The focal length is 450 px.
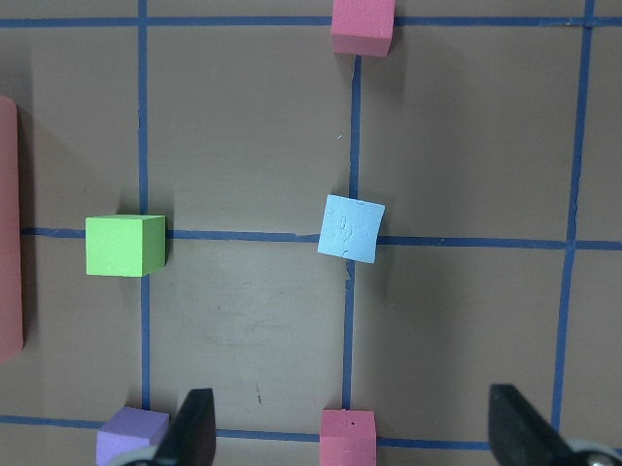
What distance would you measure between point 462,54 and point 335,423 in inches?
16.71

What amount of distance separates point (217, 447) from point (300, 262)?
0.810 ft

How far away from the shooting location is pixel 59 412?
0.550 meters

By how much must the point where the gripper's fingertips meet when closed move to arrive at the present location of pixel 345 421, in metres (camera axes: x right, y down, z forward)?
(0.023, 0.151, 0.342)

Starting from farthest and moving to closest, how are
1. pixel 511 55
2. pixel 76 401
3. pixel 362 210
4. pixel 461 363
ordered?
pixel 76 401
pixel 461 363
pixel 511 55
pixel 362 210

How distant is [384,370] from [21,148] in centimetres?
49.4

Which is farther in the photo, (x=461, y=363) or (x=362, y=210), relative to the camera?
(x=461, y=363)

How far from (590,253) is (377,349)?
256 millimetres

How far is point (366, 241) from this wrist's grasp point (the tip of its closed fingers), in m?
0.294

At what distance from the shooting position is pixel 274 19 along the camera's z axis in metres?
0.492

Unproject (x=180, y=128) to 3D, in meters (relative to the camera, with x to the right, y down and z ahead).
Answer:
(-0.151, -0.120, 0.509)

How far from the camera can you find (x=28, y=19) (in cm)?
50.9

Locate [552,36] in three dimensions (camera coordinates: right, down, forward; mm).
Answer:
(253, -210, 475)

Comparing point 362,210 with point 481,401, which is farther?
point 481,401

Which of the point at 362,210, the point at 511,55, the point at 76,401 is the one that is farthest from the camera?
the point at 76,401

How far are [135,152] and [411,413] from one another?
0.437 m

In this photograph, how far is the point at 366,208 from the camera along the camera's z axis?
1.461 ft

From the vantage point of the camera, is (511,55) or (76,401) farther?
(76,401)

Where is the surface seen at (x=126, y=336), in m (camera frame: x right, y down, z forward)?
(-0.222, 0.121, 0.536)

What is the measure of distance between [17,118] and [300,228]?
35.2 centimetres

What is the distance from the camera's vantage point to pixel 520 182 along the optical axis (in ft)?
1.610

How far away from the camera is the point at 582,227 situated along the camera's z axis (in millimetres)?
491

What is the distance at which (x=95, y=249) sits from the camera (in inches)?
18.28

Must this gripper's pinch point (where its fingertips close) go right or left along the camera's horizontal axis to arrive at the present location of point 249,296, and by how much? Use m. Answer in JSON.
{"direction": "left", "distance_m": 0.087}

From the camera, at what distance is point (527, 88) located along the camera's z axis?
1.580 ft

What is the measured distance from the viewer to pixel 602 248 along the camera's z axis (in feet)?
1.613

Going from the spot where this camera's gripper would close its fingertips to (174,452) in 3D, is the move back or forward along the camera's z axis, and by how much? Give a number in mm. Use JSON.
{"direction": "back", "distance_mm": 49}
